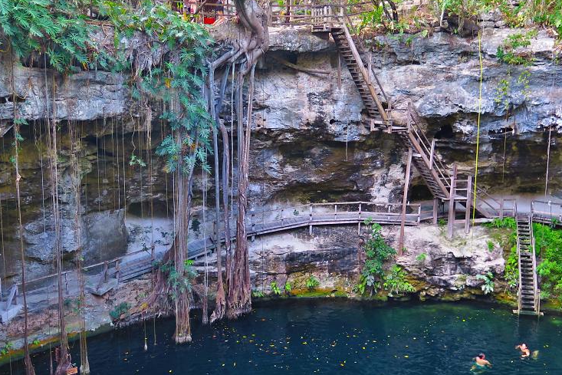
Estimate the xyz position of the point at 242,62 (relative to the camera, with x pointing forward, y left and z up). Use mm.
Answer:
(14587, 1121, 3643)

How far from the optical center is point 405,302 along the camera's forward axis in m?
16.6

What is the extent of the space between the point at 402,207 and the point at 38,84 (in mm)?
12754

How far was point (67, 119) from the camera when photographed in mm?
12795

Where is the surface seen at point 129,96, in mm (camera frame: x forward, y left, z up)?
(13580, 4152, 2495)

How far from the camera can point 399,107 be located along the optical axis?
17.7m

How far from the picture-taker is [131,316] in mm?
14378

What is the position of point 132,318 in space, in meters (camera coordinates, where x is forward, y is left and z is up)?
(14.38, 4.29, -3.78)

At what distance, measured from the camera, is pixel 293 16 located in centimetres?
1609

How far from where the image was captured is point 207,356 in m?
12.9

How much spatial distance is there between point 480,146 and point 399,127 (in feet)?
11.1

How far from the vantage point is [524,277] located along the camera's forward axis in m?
16.0

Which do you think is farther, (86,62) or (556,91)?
(556,91)

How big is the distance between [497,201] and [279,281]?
8658 mm

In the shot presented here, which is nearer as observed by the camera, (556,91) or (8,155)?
(8,155)

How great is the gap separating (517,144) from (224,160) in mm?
10725

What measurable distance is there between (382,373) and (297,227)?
6171mm

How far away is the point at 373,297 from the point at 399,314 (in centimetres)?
129

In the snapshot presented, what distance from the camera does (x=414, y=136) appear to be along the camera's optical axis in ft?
57.1

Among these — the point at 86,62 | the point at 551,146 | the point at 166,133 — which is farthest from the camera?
the point at 551,146

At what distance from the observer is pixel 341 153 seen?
18.5m

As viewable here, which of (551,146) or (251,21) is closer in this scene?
(251,21)

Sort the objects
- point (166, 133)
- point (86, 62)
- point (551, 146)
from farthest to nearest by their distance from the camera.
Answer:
point (551, 146) > point (166, 133) > point (86, 62)
